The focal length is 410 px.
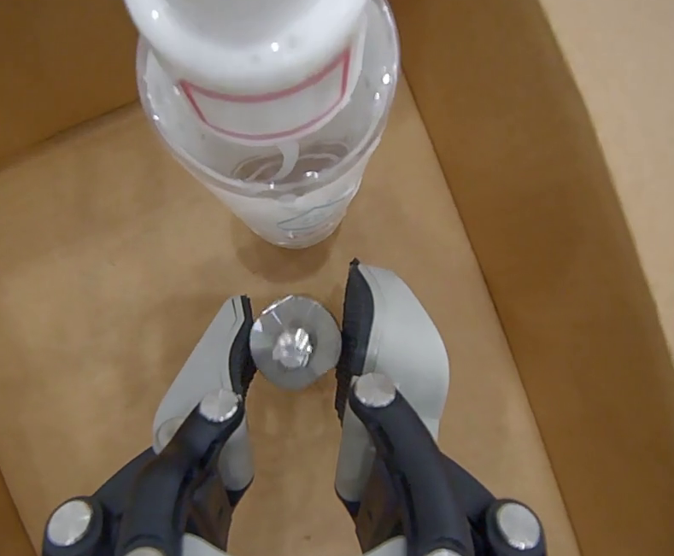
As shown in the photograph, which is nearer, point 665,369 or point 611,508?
point 665,369

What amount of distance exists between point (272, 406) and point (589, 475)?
11.3 centimetres

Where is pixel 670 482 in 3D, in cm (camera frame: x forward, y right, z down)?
(10.0, 8.5, 5.2)

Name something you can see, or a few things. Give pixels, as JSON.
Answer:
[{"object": "clear bottle", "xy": [279, 149]}]

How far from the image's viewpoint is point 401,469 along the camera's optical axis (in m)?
0.073

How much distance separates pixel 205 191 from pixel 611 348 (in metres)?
0.140

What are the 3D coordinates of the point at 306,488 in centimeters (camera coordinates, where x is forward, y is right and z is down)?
(15.3, -1.3, 8.1)

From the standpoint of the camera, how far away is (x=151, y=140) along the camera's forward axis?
0.152m

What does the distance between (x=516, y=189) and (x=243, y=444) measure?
10.1 cm

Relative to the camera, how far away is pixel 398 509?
2.73 inches

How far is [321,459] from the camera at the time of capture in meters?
0.153

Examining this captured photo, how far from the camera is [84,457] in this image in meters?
0.148

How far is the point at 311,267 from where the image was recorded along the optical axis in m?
0.155

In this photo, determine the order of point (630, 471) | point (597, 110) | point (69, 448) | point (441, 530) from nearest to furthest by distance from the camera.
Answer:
point (441, 530) < point (597, 110) < point (630, 471) < point (69, 448)

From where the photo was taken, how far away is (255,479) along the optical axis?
0.498 ft

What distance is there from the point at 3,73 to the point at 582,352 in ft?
0.616

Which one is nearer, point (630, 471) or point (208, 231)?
point (630, 471)

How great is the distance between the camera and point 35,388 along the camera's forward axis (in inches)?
5.83
